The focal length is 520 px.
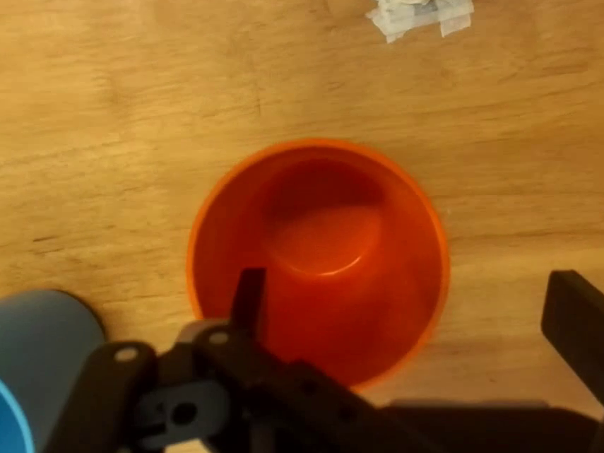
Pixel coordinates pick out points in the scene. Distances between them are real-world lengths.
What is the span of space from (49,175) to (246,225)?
99mm

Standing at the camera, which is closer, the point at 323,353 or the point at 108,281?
the point at 323,353

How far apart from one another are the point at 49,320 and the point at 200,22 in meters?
0.140

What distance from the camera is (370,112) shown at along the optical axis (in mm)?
225

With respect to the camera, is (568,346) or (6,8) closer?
(568,346)

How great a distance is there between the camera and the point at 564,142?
0.730ft

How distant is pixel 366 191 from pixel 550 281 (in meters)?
0.090

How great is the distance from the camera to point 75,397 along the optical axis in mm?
95

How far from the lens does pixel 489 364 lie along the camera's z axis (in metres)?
0.245

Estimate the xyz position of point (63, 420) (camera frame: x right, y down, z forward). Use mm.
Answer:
(-41, 33, 89)

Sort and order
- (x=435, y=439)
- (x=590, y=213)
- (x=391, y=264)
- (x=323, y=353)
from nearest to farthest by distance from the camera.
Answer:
1. (x=435, y=439)
2. (x=323, y=353)
3. (x=391, y=264)
4. (x=590, y=213)

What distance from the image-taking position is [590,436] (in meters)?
0.087

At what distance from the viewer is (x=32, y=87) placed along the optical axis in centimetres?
23.0

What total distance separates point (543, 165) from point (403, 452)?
18.6cm

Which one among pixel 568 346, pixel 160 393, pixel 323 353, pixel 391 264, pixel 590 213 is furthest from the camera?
pixel 590 213

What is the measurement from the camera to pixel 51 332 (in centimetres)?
20.9

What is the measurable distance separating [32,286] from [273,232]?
4.68 inches

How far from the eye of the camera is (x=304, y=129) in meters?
0.228

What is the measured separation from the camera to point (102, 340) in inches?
9.65

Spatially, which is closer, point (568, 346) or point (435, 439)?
point (435, 439)

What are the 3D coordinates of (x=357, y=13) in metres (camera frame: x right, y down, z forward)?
(0.023, -0.090, 0.217)

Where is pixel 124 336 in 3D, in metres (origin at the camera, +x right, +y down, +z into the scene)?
(-0.085, 0.053, 0.251)

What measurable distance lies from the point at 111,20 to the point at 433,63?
0.139 meters
